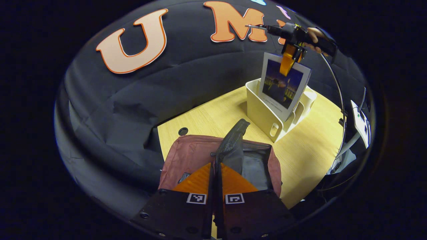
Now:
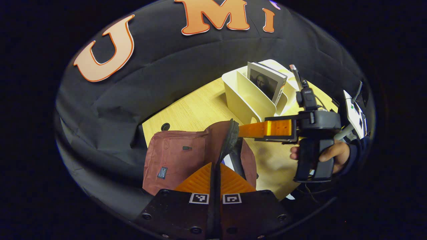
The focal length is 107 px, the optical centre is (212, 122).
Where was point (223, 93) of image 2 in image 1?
[244, 102]
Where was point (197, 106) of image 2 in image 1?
[217, 113]
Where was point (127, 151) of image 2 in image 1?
[139, 151]
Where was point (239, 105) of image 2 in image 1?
[261, 112]
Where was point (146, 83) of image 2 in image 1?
[171, 85]
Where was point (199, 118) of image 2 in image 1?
[219, 125]
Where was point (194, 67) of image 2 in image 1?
[217, 75]
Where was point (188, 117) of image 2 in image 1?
[208, 123]
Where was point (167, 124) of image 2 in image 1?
[185, 129]
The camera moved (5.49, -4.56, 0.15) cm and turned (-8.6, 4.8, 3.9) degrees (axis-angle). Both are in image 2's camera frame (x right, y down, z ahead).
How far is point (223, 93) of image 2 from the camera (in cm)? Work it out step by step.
Same point in image 1: (244, 102)
Lens distortion: too large to triangulate
Depth by eye ≈ 59.1 cm
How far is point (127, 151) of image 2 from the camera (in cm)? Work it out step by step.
Same point in image 1: (139, 151)
Lens distortion: too large to triangulate
Depth by eye ≈ 41.2 cm
